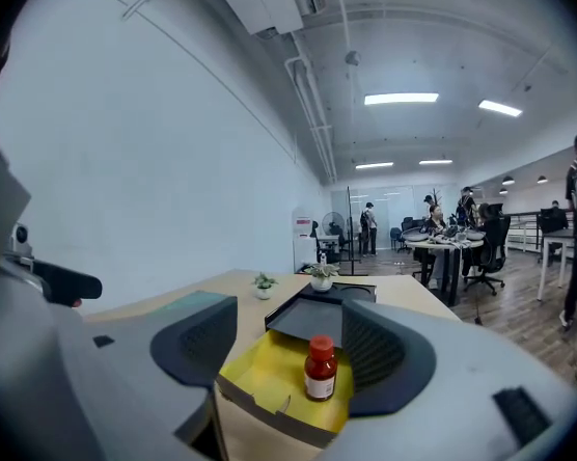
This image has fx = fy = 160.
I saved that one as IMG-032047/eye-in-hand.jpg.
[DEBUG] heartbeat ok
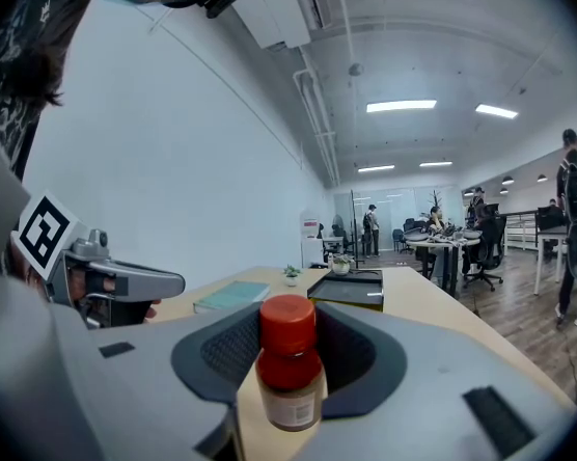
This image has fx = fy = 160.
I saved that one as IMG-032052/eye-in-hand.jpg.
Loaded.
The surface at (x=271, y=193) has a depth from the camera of 1.60 m.
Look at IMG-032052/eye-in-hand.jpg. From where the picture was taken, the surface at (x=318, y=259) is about 2.45 m away.
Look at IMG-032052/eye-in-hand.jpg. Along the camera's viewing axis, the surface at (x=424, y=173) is 4.30 m out.
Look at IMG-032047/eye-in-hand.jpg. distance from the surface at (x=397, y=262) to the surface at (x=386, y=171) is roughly 3.13 m
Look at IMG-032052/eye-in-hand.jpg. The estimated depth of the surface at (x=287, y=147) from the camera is 2.19 m.
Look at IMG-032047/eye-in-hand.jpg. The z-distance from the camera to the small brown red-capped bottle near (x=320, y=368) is 0.17 m.
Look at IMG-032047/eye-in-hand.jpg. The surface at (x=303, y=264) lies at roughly 2.27 m from the camera.
